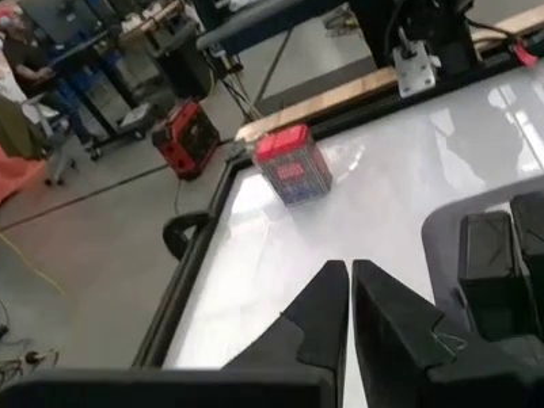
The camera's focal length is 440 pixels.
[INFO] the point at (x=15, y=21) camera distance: 3.85 meters
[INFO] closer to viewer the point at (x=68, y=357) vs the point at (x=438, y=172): the point at (x=438, y=172)
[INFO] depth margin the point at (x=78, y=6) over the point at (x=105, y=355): 1.93 meters
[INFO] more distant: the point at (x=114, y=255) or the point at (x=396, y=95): the point at (x=114, y=255)
